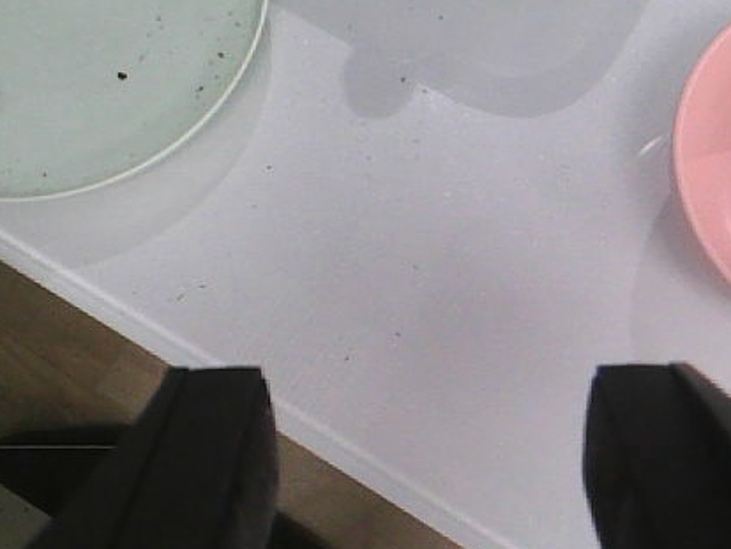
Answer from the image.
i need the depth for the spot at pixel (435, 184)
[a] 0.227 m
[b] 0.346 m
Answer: [b]
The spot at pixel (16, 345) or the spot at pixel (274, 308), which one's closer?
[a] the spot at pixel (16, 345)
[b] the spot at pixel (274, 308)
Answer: [b]
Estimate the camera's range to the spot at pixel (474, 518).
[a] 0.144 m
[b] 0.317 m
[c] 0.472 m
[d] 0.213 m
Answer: [b]
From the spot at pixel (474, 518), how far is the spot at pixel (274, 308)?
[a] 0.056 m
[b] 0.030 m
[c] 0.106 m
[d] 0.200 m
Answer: [c]
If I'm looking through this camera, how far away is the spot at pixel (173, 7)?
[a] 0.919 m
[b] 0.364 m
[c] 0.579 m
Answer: [b]
